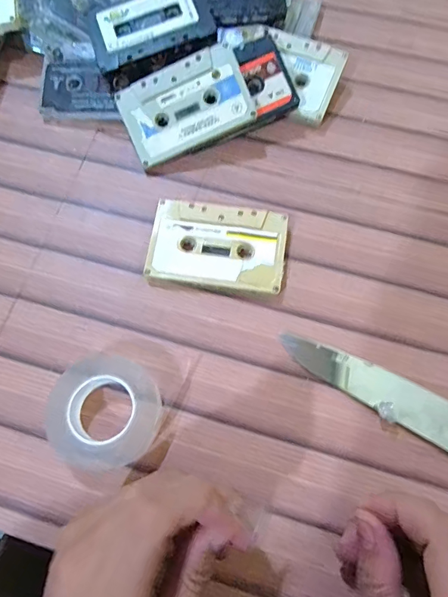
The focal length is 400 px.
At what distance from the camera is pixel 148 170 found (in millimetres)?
327

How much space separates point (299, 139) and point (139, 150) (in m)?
0.13

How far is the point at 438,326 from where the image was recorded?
0.933 feet

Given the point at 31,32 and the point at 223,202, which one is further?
the point at 31,32

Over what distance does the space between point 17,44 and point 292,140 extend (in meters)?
0.27

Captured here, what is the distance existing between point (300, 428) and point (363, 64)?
0.33 meters

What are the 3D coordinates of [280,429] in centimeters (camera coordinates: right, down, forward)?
(3.7, 8.6, 26.5)

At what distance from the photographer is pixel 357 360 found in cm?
27.6

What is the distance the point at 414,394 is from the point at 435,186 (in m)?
0.17

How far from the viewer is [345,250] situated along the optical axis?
30.5cm

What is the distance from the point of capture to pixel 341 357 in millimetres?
277

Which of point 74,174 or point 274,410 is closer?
point 274,410

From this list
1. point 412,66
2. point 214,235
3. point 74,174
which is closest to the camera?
point 214,235

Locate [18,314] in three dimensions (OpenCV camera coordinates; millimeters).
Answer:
(-149, 12, 291)

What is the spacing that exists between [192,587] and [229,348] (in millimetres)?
141

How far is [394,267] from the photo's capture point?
298 millimetres

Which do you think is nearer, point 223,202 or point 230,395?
point 230,395

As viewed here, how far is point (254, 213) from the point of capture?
0.995 feet

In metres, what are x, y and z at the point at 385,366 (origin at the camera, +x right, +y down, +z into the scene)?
(0.111, 0.047, 0.278)

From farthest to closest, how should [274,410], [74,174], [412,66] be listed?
[412,66]
[74,174]
[274,410]

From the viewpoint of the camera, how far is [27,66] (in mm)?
366

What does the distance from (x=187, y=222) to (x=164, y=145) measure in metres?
0.07

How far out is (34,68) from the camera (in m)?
0.37
